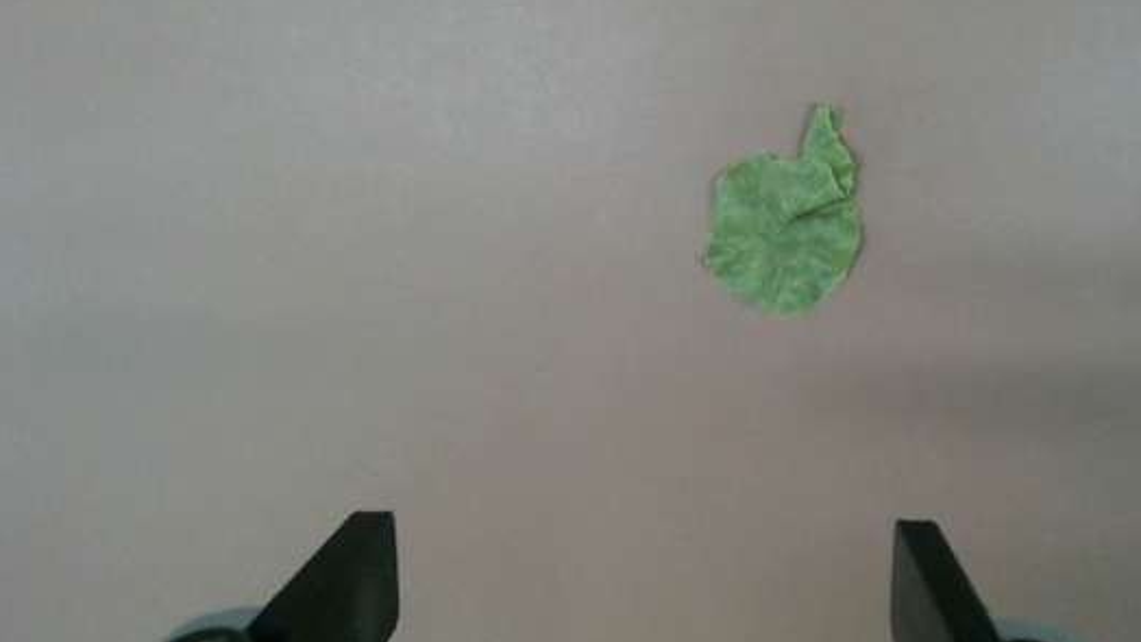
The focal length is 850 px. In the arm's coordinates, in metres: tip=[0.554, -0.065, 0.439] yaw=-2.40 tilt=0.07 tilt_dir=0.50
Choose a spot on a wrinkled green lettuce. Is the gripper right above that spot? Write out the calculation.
Wrinkled green lettuce: at (787, 223)
Where the gripper would land: (729, 285)
Gap right in the image ≈ 0.042 m
Gap up in the image ≈ 0.044 m
Image right, in the arm's axes = (cos(yaw), sin(yaw)) = (cos(-2.40), sin(-2.40)) = (-0.737, -0.675)
Image up, in the arm's axes = (-sin(yaw), cos(yaw)) = (0.675, -0.737)
Move = gap right × image right + gap up × image up = 0.042 × (-0.737, -0.675) + 0.044 × (0.675, -0.737) = (-0.001, -0.061) m
New position = tip + move = (0.554, -0.065) + (-0.001, -0.061) = (0.553, -0.126) m
Length of the move = √((-0.001)² + (-0.061)²) = 0.061 m
Lined up (within 0.02 m)? 0.061 ≥ 0.02, so no
